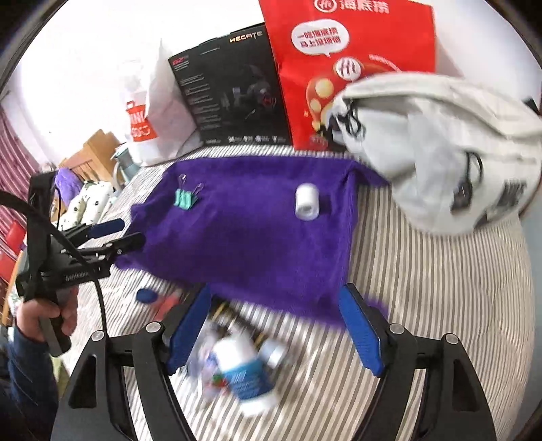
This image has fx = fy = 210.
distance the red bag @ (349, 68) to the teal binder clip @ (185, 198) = 31.5 centimeters
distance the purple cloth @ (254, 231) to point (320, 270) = 9.9 centimeters
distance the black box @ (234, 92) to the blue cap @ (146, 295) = 34.5 centimeters
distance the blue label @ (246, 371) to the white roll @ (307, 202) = 19.0 centimeters
